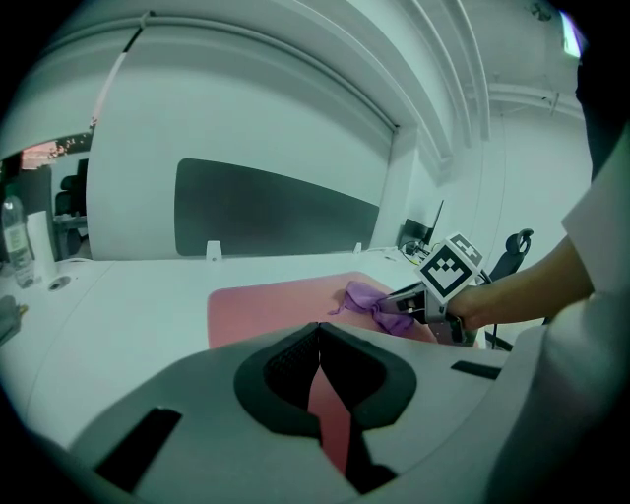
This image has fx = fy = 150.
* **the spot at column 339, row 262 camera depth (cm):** 55
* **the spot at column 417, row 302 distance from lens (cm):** 20
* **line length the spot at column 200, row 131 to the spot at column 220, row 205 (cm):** 40
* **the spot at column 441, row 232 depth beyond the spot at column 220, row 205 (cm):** 120
